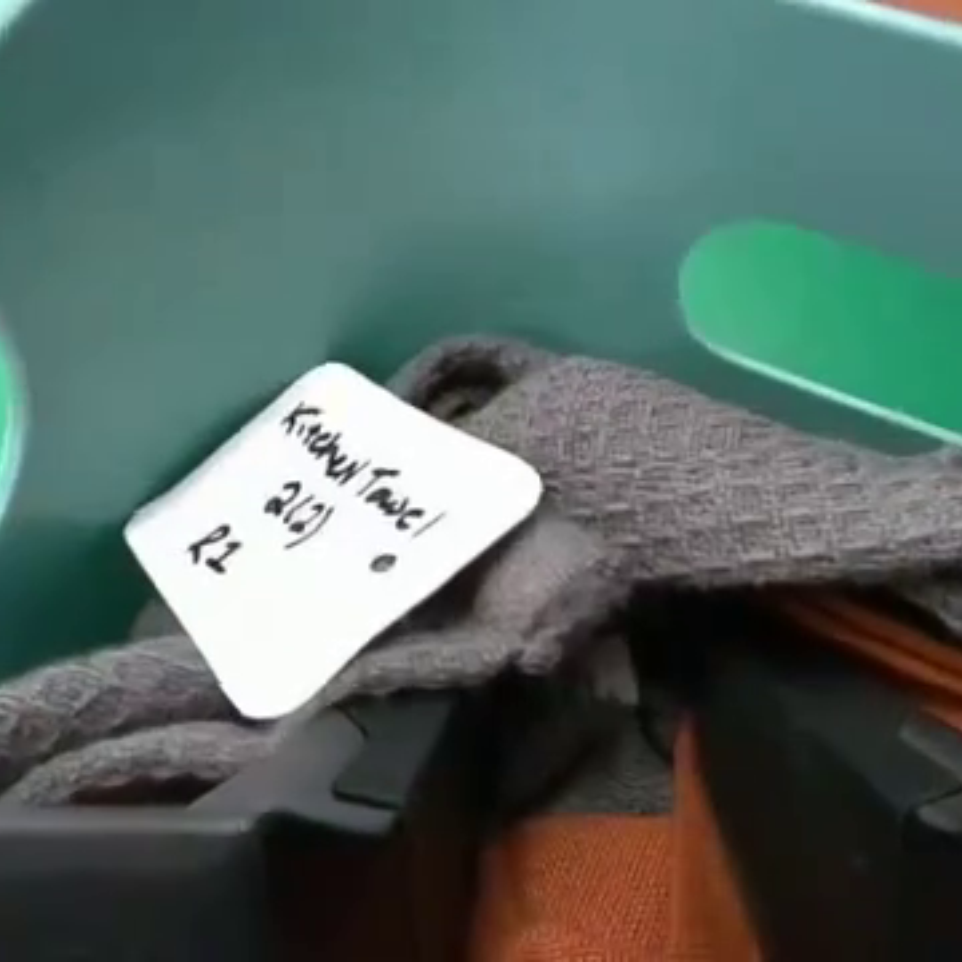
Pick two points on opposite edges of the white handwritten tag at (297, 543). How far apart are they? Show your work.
Actual span: about 3.3 cm
Opposite edges: (191, 632), (441, 423)
Apparent span = sqrt((441 - 191)^2 + (632 - 423)^2) = 326 px
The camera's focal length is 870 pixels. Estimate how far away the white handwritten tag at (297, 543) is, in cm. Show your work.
Distance from the camera = focal length * actual span / apparent span = 870 * 3.3 / 326 = 8.8 cm
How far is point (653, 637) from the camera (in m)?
0.091
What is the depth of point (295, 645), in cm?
8.1
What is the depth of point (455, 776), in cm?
7.6
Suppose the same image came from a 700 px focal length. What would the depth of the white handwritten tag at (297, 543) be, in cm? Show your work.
Distance from the camera = focal length * actual span / apparent span = 700 * 3.3 / 326 = 7.1 cm
